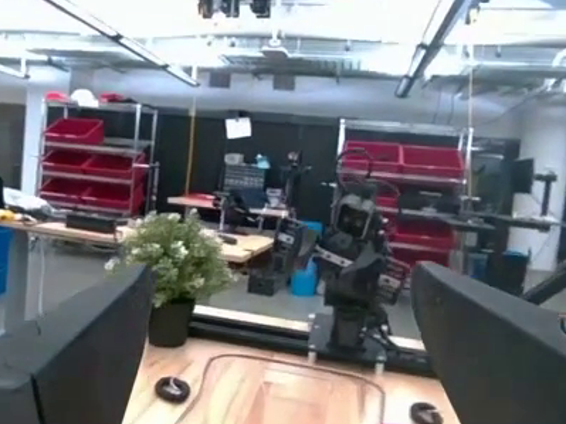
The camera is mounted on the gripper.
How far is the spot at 119,318 from me, looking through this camera (m)?
0.08
Quick one: the spot at 57,217 nearer the lens than the spot at 256,9? Answer yes or no.
yes
Could you tell me how far apart the spot at 561,84 and the spot at 119,318 really are (m)?
5.48
